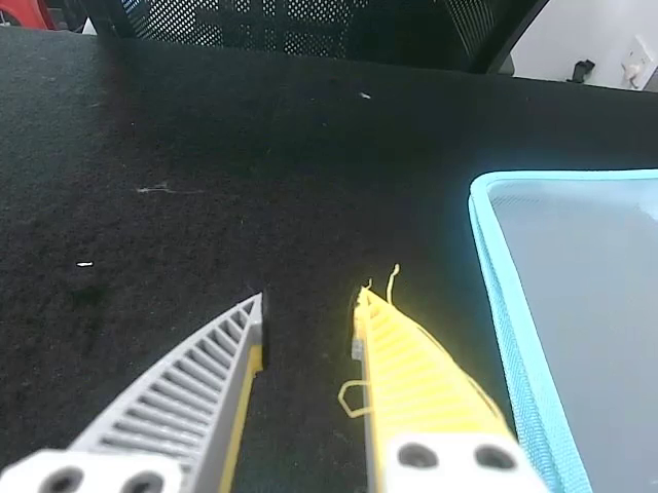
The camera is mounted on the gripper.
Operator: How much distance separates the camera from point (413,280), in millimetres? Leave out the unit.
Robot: 257
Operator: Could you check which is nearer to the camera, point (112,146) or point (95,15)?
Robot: point (112,146)
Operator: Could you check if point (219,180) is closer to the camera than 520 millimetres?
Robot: yes
